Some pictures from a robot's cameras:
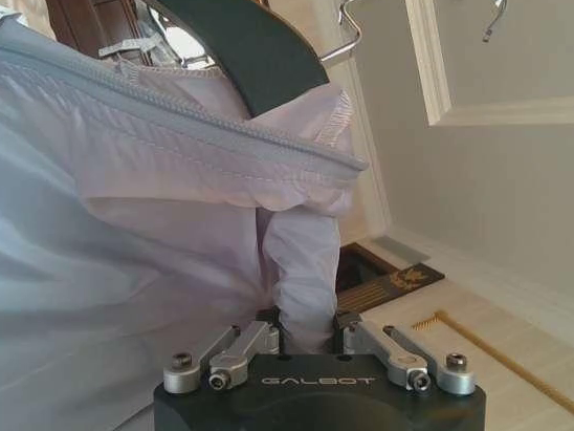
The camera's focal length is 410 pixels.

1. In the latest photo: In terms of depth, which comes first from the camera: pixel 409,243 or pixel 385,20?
pixel 385,20
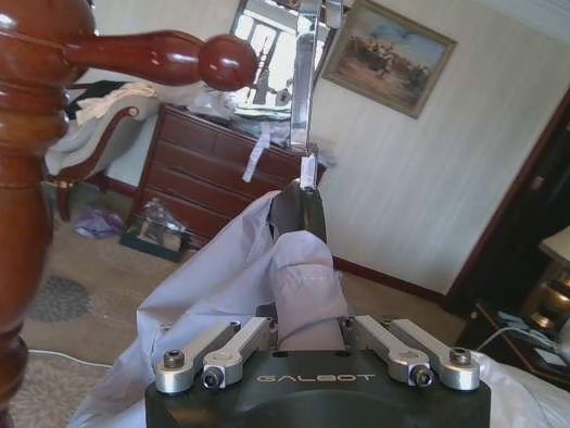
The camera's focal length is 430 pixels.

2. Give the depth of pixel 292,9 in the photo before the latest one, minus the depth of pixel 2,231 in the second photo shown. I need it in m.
3.13 m
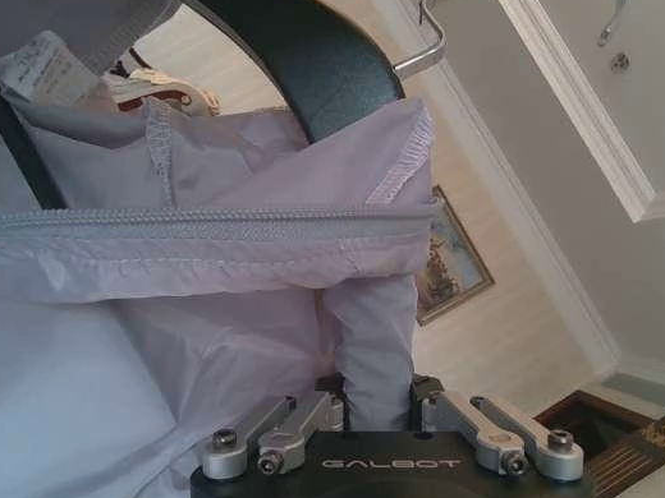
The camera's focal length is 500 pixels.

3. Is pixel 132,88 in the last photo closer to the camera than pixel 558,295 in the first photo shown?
no
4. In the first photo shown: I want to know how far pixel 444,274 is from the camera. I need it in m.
~2.87 m
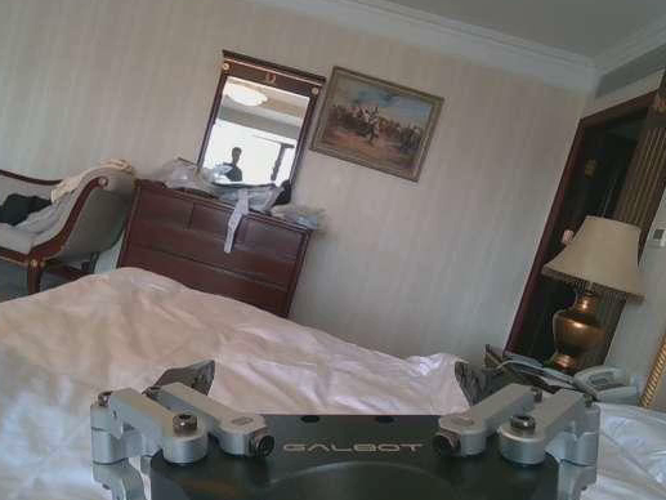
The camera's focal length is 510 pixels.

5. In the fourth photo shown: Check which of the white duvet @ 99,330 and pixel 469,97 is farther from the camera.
pixel 469,97
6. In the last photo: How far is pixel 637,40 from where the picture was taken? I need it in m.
~3.06 m
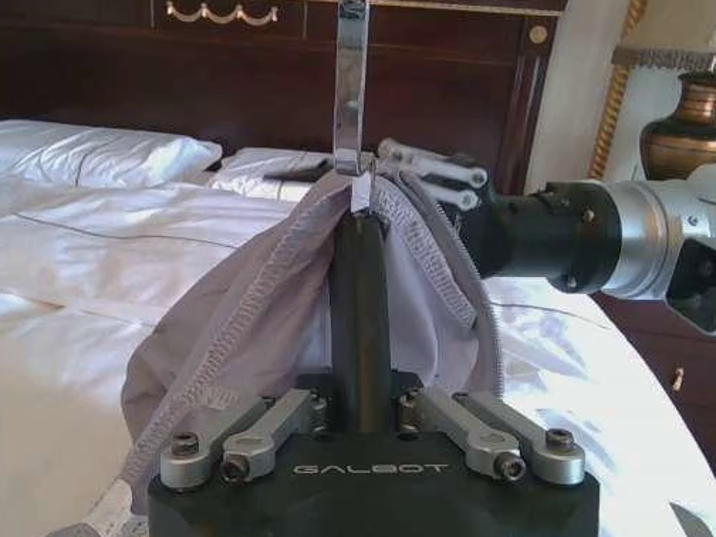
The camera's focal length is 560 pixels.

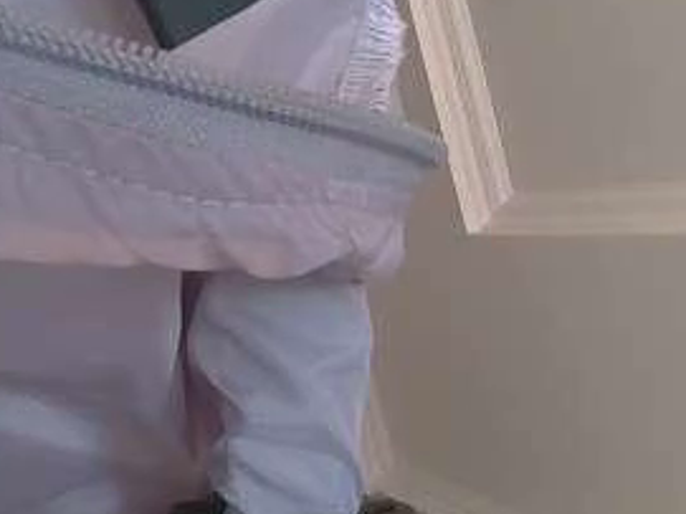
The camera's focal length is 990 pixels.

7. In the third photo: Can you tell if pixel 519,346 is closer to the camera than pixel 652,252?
no
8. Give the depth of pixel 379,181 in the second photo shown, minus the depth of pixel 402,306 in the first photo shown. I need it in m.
0.86 m
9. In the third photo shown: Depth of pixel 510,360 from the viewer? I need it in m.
~3.49 m
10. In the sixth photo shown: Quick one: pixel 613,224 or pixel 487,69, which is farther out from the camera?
pixel 487,69
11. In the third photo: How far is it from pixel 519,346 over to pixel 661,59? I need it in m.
~2.06 m
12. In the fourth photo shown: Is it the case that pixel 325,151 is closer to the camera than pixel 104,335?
no
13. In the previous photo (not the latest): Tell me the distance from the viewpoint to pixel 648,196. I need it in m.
~0.34 m
